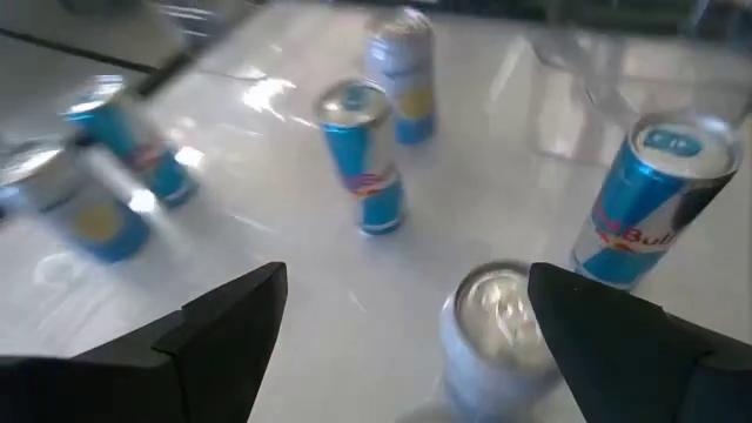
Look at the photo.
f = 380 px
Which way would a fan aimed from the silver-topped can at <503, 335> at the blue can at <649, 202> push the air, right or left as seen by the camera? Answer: Right.
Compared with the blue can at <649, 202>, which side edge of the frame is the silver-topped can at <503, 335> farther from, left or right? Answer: Right.
